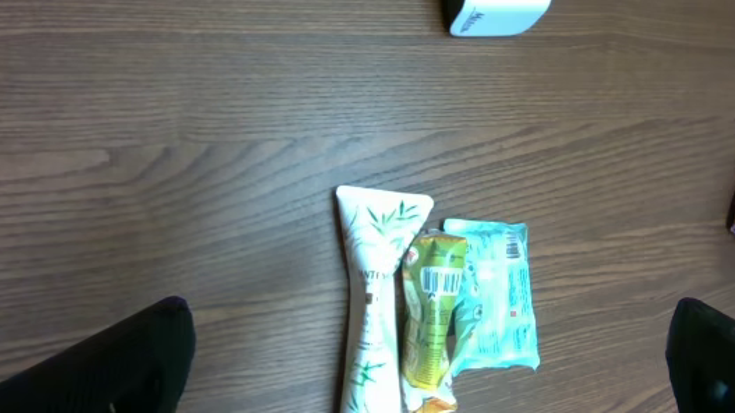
Relative to the gripper, the barcode at column 441, row 279 is on the right.
The sideways correction needed to align the end effector with the green packet at column 497, row 343 is 6.1 cm to the right.
To center on the white Pantene tube, the arm must translate left.
Seen from the camera, the white Pantene tube lies at a depth of 36.5 cm.
The fingertips would come level with the green packet at column 497, row 343 after a forward move of 19.6 cm.
